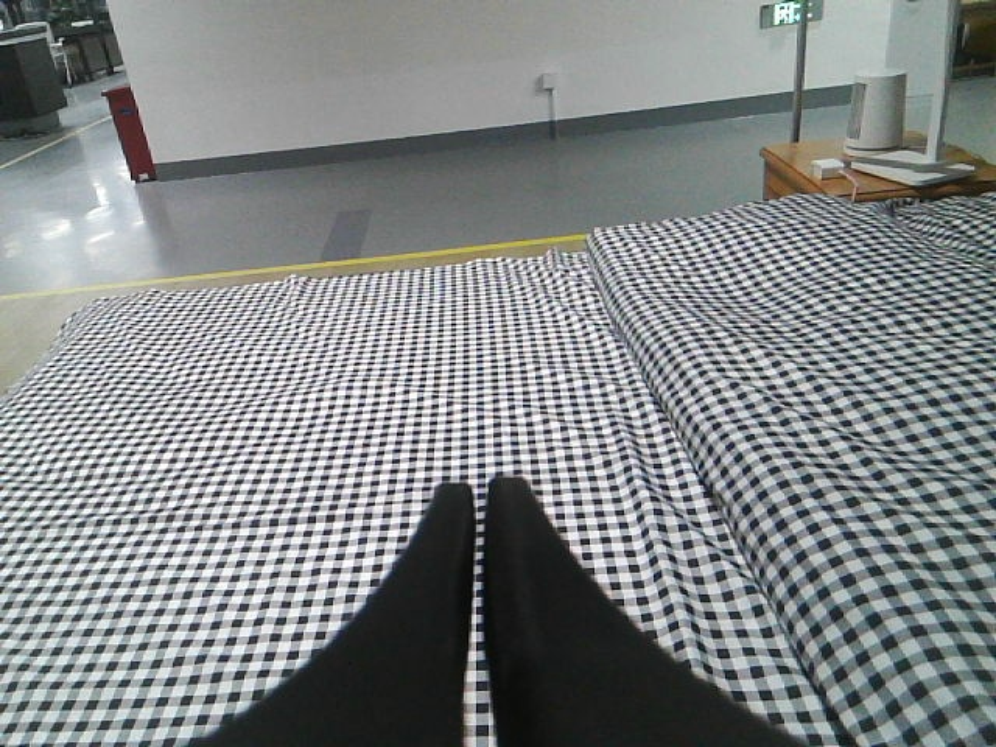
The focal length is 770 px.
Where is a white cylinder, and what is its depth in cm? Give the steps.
Location: (876, 97)
Opposite edges: (873, 150), (878, 72)
Size in the image = √((878 - 873)² + (150 - 72)²) = 78 px
Real size ≈ 17.3 cm
Depth = focal length · real size / size in the image = 770 · 17.3 / 78 = 170.8 cm
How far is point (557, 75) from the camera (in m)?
4.397
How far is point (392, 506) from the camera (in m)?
0.842
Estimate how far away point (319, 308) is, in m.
1.382
